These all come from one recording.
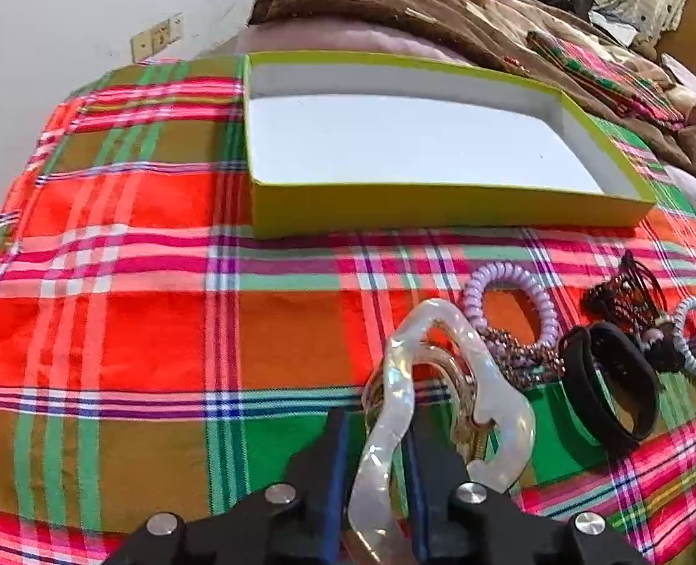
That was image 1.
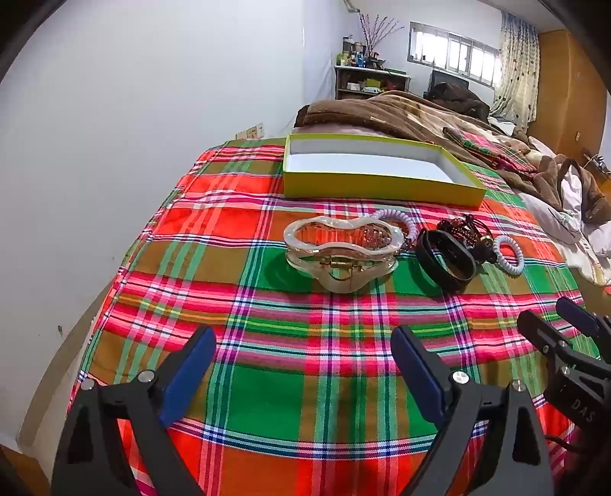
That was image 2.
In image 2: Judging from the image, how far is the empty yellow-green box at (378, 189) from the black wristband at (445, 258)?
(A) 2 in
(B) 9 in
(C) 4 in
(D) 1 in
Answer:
(C)
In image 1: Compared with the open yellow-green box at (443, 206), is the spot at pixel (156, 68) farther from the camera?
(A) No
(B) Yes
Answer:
(B)
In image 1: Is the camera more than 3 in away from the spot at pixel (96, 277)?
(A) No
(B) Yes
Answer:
(B)
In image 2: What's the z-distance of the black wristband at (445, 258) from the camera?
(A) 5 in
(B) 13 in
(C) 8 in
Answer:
(C)
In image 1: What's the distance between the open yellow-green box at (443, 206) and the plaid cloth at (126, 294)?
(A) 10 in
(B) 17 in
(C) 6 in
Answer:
(C)
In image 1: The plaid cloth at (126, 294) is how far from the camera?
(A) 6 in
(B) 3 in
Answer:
(A)
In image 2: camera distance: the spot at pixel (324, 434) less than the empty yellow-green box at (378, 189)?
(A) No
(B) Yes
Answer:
(B)
